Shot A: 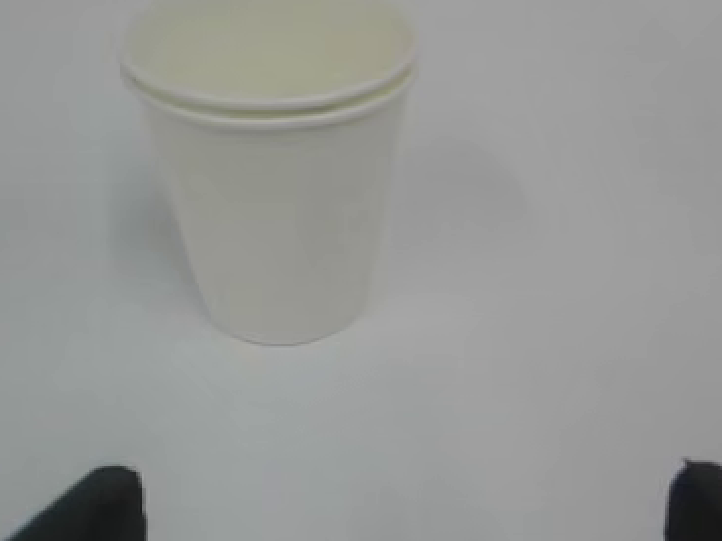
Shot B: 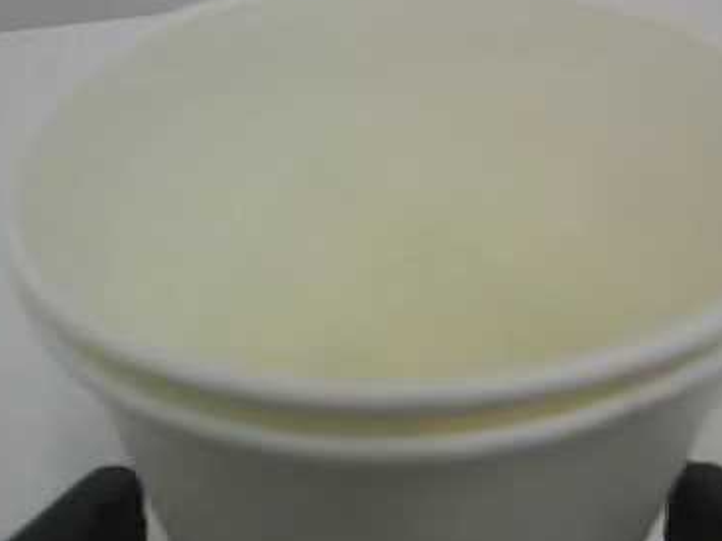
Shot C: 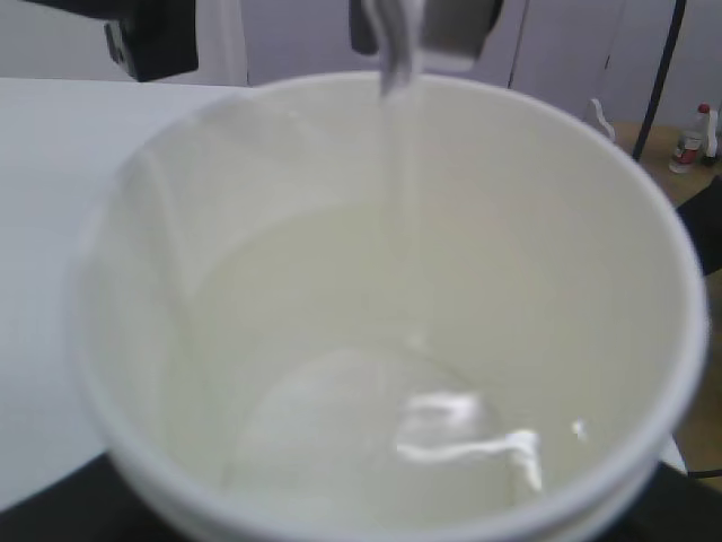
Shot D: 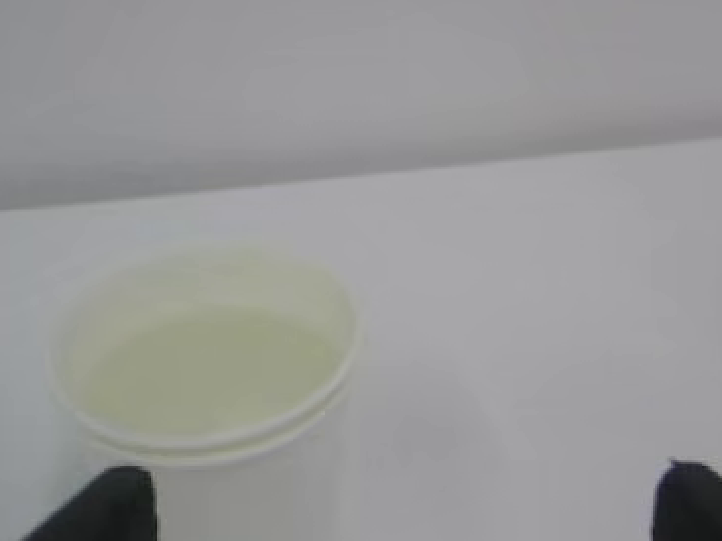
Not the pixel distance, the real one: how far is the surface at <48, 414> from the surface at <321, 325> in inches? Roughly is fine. 5 inches.
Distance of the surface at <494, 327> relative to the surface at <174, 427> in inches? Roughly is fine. 7 inches.
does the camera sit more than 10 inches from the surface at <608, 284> Yes.
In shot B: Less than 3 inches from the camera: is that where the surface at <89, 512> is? No.
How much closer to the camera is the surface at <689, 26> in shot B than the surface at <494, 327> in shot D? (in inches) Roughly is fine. 3 inches.
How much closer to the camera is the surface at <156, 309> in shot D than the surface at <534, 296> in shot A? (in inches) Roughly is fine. 2 inches.
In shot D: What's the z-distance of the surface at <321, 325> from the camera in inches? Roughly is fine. 9 inches.
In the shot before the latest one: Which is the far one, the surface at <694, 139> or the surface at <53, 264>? The surface at <694, 139>.
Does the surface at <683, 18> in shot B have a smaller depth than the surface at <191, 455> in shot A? No.
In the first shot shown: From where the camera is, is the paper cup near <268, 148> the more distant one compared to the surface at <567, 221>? No.
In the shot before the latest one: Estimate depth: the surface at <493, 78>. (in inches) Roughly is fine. 54 inches.
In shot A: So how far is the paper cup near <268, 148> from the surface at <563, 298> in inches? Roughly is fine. 4 inches.
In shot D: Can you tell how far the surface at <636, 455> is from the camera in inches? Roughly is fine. 12 inches.
